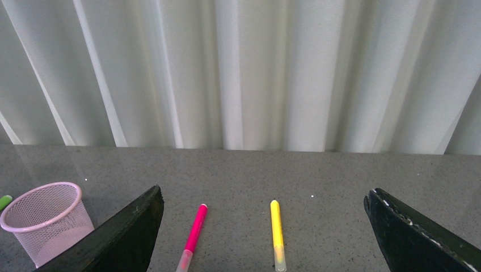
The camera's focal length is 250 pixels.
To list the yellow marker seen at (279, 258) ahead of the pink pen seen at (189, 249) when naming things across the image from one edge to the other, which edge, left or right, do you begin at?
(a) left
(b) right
b
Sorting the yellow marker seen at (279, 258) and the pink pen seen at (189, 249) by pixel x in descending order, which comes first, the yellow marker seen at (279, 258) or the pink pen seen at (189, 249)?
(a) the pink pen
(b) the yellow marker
b
